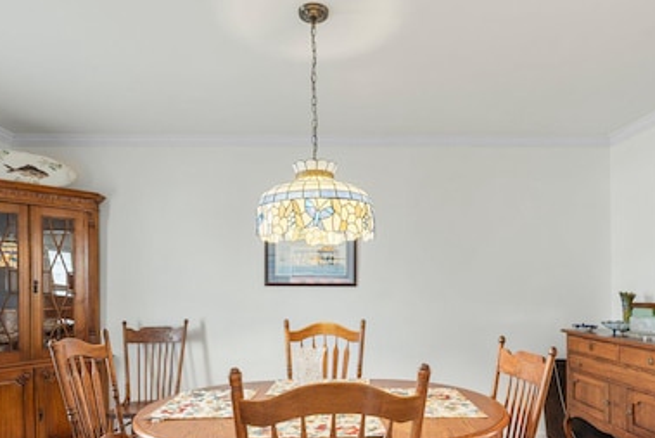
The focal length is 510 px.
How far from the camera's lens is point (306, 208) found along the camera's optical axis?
2020 mm

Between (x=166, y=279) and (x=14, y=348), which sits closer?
(x=14, y=348)

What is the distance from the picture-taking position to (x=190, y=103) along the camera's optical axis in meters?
3.33

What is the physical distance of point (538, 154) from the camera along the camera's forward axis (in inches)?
162

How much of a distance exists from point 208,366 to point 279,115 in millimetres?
1951

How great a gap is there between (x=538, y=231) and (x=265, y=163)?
7.29 ft

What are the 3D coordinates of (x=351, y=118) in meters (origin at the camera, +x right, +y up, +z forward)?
(0.17, 0.68, 3.62)

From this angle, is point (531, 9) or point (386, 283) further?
point (386, 283)

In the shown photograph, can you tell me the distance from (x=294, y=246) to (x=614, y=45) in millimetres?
2405

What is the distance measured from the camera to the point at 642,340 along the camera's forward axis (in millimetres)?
2840

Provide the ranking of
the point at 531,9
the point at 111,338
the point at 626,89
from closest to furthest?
the point at 531,9 < the point at 626,89 < the point at 111,338

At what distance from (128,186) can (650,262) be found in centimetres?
388

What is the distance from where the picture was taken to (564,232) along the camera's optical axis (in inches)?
159

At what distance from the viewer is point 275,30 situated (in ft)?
7.82

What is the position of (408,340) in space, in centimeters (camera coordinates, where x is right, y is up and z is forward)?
(64, -96, 392)

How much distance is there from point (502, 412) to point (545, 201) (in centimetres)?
252

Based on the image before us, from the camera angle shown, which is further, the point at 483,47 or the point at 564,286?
the point at 564,286

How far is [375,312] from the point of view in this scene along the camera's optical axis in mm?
3944

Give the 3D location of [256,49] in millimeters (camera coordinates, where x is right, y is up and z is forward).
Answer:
(-341, 806, 2577)

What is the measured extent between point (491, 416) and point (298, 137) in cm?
268

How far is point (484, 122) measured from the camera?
371cm

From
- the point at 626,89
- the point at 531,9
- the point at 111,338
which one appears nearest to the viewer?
the point at 531,9

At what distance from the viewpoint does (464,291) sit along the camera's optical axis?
3979 millimetres
